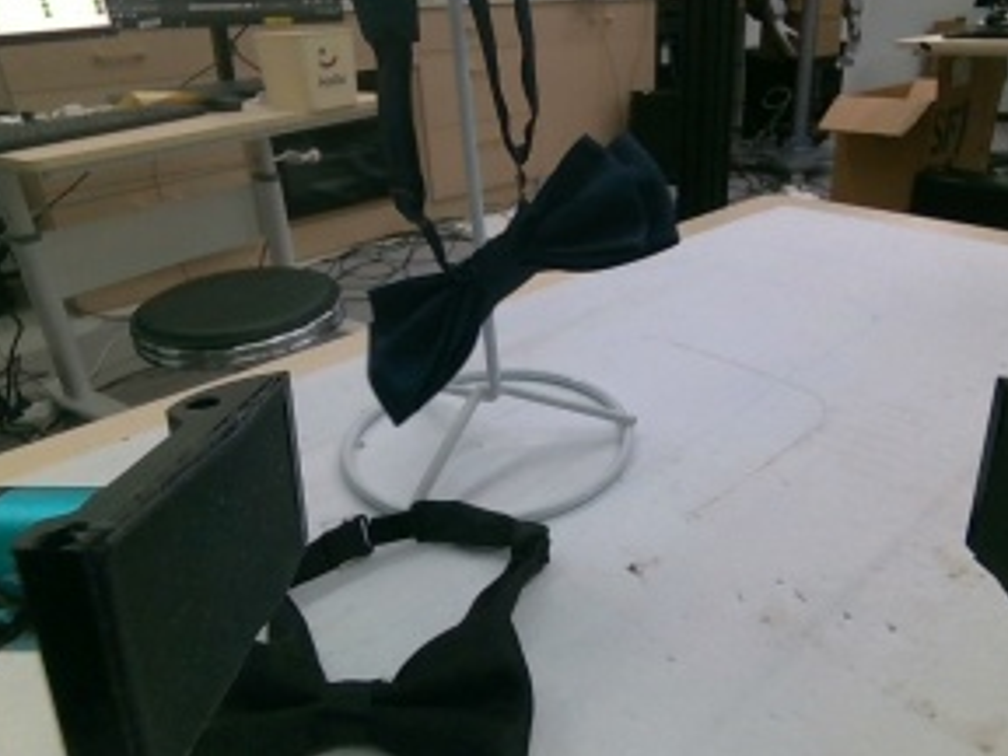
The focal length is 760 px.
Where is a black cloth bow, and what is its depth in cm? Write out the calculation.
Location: (593, 222)
Edge pixels: (369, 359), (657, 172)
Apparent size = √((657 - 369)² + (359 - 172)²) = 343 px
Physical size ≈ 11.2 cm
Distance from the camera = focal length × physical size / apparent size = 760 × 11.2 / 343 = 24.8 cm
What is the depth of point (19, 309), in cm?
230.3
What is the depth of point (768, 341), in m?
0.456
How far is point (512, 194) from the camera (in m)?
3.162
